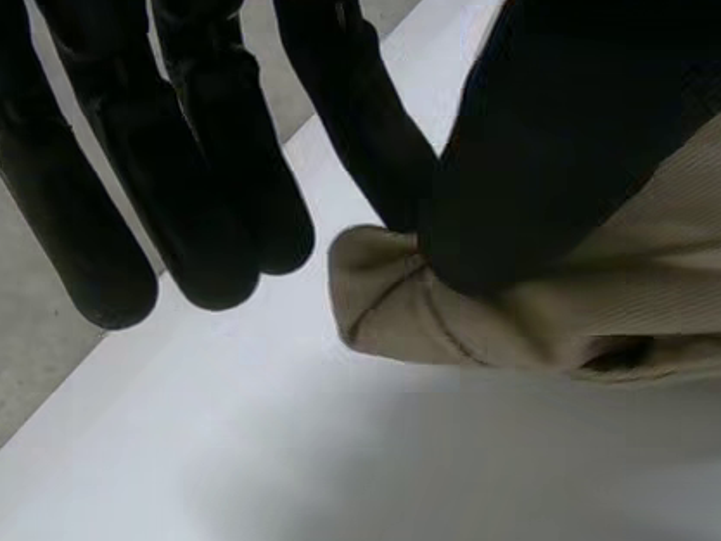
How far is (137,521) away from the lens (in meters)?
0.246

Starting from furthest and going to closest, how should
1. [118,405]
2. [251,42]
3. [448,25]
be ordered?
[251,42] > [448,25] > [118,405]

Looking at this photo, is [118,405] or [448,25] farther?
[448,25]

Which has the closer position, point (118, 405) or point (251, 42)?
point (118, 405)

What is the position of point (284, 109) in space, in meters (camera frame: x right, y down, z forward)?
(-0.073, -0.152, 0.650)

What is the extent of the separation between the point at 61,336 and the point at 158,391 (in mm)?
228

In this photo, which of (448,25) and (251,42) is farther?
(251,42)

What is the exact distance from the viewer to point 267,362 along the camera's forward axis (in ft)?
0.915

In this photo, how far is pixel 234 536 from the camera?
20.2cm

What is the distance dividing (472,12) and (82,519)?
0.425 m

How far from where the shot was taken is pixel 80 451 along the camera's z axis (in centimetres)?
34.8

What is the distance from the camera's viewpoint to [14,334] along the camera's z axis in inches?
19.73

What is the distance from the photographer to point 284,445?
224 mm

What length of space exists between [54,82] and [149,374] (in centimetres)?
29.0

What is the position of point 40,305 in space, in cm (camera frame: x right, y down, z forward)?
(-25.3, 2.7, 51.4)

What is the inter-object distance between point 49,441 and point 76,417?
26mm

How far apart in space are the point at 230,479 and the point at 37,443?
0.854ft

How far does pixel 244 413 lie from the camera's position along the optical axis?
0.257 m

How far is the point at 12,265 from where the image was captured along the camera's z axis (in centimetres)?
50.5

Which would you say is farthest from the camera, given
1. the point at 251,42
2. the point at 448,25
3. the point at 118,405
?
the point at 251,42

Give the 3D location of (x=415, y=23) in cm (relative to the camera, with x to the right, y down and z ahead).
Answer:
(5.0, -22.9, 65.5)

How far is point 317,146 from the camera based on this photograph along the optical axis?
53.3 cm

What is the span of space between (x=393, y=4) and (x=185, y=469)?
0.605 meters
